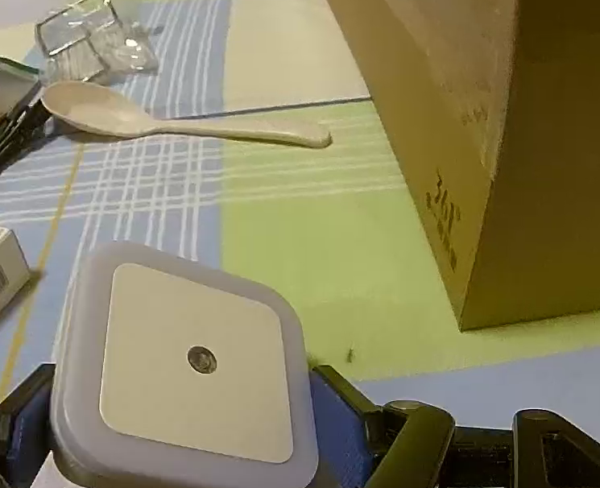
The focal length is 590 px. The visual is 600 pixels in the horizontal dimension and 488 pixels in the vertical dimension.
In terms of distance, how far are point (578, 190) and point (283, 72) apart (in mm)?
216

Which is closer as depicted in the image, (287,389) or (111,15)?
(287,389)

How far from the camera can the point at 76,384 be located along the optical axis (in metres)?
0.101

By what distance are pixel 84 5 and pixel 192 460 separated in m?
0.342

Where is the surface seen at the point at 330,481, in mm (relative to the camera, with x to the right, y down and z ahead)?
(10, 60, 146)

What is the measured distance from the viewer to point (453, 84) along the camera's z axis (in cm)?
18.2

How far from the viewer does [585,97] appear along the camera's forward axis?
0.142 meters

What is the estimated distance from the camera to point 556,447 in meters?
0.084

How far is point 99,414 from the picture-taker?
3.94 inches

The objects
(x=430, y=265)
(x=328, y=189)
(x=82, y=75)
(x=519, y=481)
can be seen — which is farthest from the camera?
(x=82, y=75)

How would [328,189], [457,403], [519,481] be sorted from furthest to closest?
[328,189], [457,403], [519,481]

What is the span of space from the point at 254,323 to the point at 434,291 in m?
0.107

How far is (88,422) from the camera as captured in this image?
98 millimetres

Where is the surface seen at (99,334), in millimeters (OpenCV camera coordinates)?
(-38, 18, 111)

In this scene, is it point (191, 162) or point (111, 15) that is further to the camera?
point (111, 15)

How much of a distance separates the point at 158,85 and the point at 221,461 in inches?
10.78

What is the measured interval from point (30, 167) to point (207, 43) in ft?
0.494

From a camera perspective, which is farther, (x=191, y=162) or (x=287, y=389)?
(x=191, y=162)

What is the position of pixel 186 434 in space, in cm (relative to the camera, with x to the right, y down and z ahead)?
(-2.0, 3.6, 10.7)

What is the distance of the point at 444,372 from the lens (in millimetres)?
194

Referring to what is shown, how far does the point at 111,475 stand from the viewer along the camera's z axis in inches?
3.79

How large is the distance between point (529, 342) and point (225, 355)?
12.5 cm

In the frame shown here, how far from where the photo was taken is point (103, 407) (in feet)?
0.333
